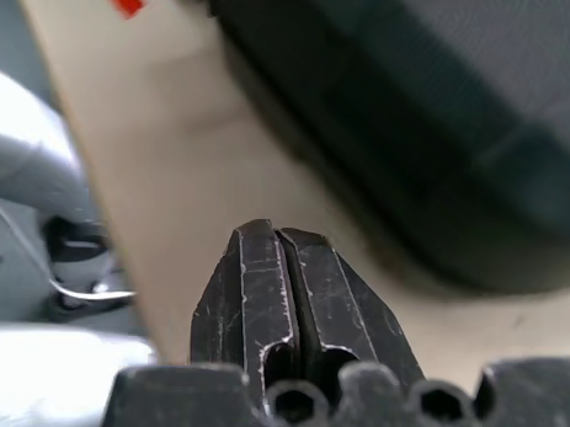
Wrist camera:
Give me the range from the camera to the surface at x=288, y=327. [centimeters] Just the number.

6.3

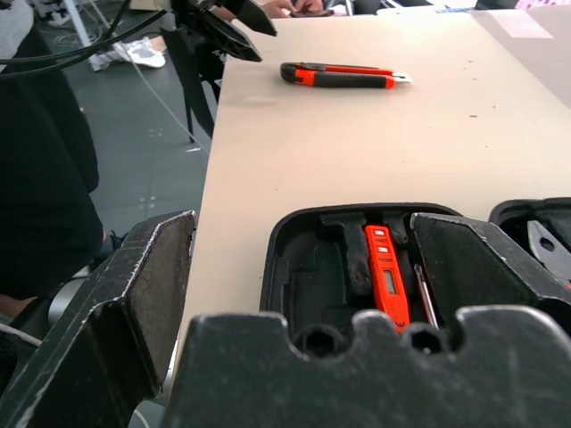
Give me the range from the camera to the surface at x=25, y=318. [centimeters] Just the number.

37.1

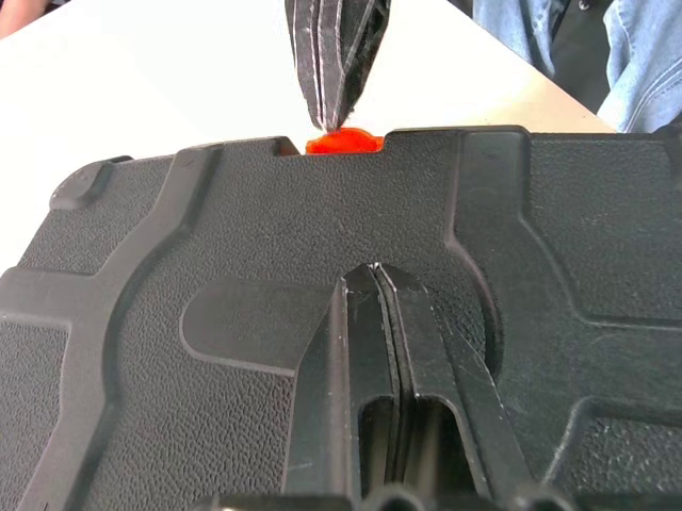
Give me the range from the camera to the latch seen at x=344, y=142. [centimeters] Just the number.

13.6

